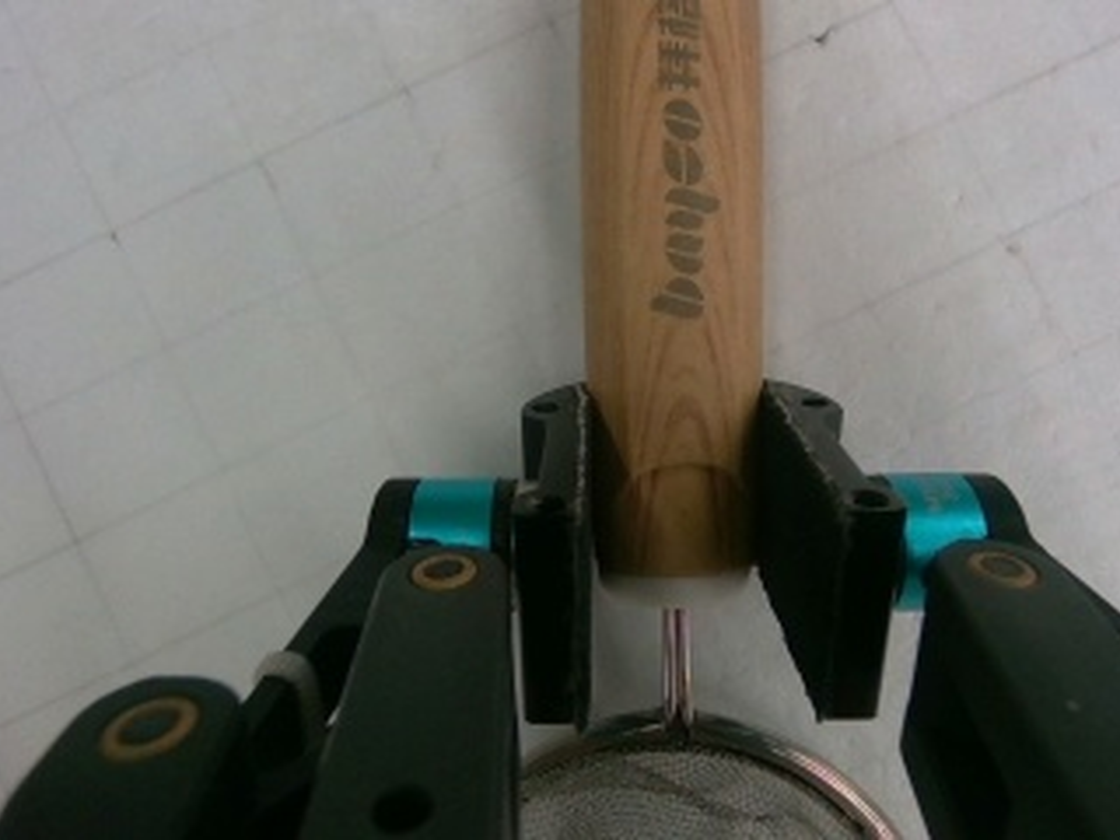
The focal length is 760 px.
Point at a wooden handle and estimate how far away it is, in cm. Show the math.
Pixel: (670, 50)
Opposite edges: (586, 288), (761, 288)
Size in the image = 761 - 586 = 175 px
Physical size ≈ 2.0 cm
Depth = focal length * physical size / size in the image = 760 * 2.0 / 175 = 8.7 cm
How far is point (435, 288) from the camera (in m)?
0.111
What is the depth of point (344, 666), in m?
0.065
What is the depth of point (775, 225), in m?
0.111
